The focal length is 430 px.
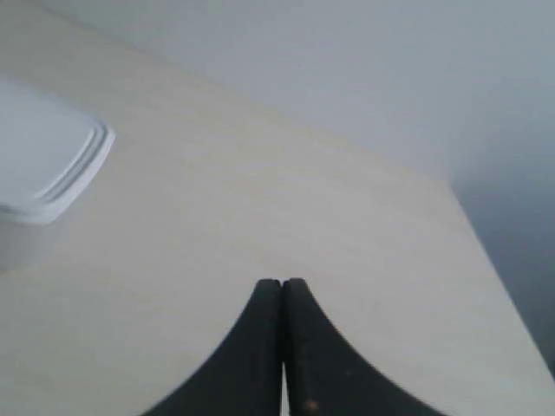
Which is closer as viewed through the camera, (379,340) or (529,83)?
(379,340)

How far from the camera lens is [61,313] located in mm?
291

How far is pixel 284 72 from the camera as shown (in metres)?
0.655

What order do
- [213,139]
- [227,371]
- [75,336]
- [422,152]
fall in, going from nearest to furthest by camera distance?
1. [227,371]
2. [75,336]
3. [213,139]
4. [422,152]

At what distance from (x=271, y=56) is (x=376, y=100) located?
0.585ft

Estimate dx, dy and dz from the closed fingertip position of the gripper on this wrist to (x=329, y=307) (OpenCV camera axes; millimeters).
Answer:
(48, 77, 287)

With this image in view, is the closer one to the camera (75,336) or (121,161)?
(75,336)

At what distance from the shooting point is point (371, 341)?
0.397 meters

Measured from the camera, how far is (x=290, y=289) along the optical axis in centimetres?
10.9

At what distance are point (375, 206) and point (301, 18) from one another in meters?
0.285

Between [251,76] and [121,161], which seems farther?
[251,76]

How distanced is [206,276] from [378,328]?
17.5cm

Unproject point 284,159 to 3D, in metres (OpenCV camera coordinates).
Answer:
(0.012, -0.043, 0.594)

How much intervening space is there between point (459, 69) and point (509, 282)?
0.512 metres

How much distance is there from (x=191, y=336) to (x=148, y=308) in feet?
0.125

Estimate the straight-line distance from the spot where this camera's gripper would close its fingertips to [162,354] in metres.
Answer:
0.213

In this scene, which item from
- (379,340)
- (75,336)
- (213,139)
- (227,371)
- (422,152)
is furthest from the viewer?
(422,152)

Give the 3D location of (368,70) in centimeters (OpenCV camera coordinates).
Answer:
(13.9, -18.2, 64.8)

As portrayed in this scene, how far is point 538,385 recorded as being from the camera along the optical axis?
0.454 m

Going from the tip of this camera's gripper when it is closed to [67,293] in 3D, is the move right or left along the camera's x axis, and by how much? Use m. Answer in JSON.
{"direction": "left", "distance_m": 0.149}

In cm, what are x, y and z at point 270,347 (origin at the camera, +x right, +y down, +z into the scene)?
(-0.1, 3.0, 8.2)

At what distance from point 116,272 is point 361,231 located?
1.008 feet

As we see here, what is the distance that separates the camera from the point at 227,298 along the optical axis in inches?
14.25

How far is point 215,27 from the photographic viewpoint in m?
0.618

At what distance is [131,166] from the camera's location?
443mm

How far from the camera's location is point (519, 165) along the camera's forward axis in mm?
739

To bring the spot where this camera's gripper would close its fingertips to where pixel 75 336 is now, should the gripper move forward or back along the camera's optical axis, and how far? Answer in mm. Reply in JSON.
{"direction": "forward", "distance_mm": 163}
